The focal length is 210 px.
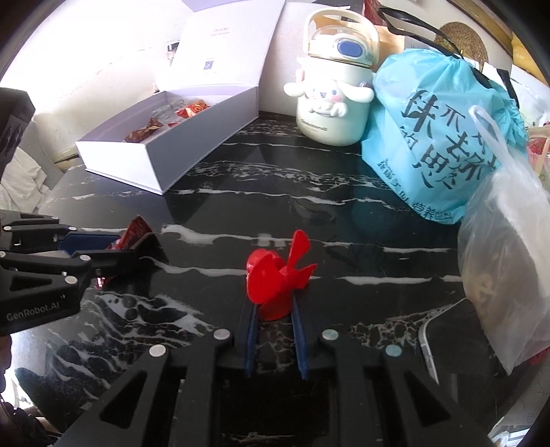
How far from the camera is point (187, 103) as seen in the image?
0.333 metres

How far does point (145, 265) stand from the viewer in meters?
0.143

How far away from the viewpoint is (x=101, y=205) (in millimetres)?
186

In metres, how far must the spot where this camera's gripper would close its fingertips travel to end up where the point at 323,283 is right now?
0.035

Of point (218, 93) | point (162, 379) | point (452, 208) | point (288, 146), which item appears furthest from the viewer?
point (218, 93)

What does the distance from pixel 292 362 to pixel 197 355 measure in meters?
0.070

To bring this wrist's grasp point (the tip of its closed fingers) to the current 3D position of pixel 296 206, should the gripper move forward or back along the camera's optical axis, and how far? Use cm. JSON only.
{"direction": "forward", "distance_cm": 5.6}

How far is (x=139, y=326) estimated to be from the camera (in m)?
0.114

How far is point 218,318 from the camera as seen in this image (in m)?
0.123

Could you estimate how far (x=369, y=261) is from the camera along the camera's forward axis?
0.495 feet

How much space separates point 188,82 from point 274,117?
191 mm

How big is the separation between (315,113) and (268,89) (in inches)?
5.43

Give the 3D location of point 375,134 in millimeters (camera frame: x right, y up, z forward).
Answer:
(124, 125, 213)

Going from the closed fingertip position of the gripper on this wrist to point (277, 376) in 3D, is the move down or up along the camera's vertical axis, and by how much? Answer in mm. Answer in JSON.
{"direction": "down", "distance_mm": 43}

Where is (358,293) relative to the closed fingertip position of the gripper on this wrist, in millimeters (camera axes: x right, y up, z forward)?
(58, -2, 6)

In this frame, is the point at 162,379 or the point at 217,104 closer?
the point at 162,379

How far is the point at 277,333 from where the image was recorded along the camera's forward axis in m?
0.119

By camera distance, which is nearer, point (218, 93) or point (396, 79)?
point (396, 79)

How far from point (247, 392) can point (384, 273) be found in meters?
0.126

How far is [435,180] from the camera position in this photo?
0.463 feet

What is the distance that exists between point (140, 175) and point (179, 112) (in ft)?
0.600

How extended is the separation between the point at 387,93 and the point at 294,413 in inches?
10.02

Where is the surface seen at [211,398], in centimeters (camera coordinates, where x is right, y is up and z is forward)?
(-1.6, -4.2, 4.2)

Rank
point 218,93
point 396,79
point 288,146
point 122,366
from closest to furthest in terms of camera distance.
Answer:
point 122,366, point 396,79, point 288,146, point 218,93

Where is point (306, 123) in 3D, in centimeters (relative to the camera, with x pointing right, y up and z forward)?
(4.2, 14.6, 23.9)

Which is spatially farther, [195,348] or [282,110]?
[282,110]

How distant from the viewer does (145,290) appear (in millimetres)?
131
